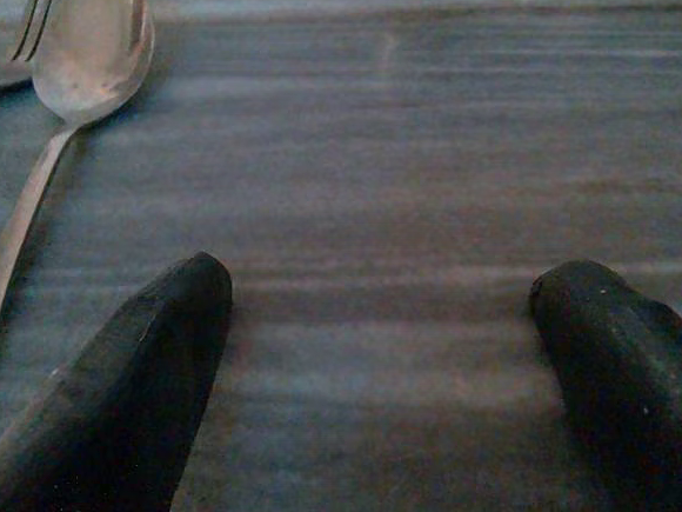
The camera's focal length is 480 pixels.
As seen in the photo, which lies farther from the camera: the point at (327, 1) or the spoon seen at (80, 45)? The point at (327, 1)
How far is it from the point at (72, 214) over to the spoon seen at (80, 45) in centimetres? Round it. Approx. 7cm
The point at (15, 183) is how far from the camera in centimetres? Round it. Approx. 13cm
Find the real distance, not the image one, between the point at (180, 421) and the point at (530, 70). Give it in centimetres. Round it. Approx. 14cm
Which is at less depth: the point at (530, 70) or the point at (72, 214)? The point at (72, 214)
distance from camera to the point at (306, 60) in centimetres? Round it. Approx. 16cm
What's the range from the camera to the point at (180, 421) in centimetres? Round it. Approx. 7cm
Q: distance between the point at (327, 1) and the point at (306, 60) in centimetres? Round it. Approx. 4cm
